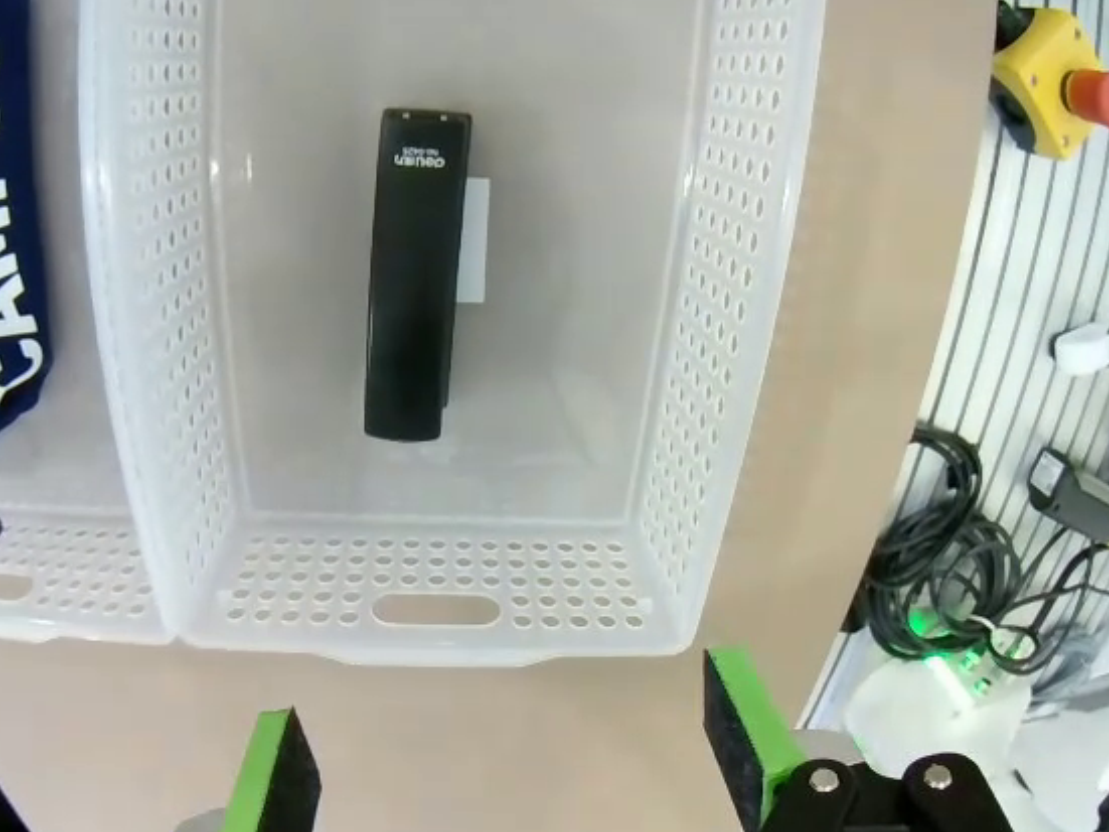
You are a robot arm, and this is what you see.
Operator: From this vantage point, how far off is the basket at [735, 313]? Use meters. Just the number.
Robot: 0.237
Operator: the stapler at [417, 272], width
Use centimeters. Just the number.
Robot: 2.8
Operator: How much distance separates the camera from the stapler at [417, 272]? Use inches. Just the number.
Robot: 9.3
